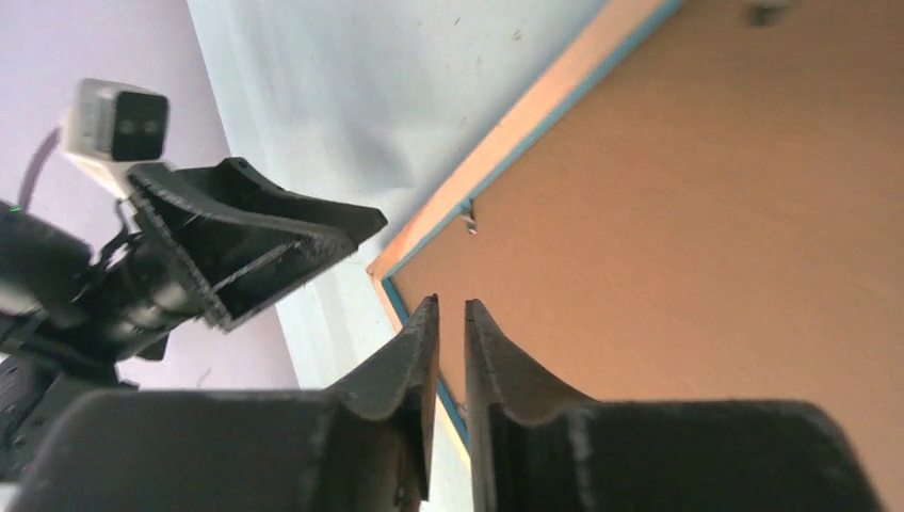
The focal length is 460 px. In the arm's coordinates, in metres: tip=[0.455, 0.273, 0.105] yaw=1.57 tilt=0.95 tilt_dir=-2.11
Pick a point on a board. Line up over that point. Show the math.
Board: pixel (693, 214)
Spot straight below the gripper: (607, 237)
Error right in the picture ~ 0.032 m
Error up in the picture ~ 0.020 m
Picture right, in the arm's axes = (cos(yaw), sin(yaw)) = (cos(1.57), sin(1.57)) = (0.001, 1.000)
Picture up, in the arm's axes = (-sin(yaw), cos(yaw)) = (-1.000, 0.001)
Move = error right * picture right + error up * picture up = 0.032 * (0.001, 1.000) + 0.020 * (-1.000, 0.001) = (-0.020, 0.032) m
Goal = tip + move = (0.455, 0.273) + (-0.020, 0.032) = (0.435, 0.305) m
Length of the move = sqrt((-0.020)**2 + 0.032**2) = 0.038 m
Already lined up (within 0.02 m)? 0.038 >= 0.02, so no
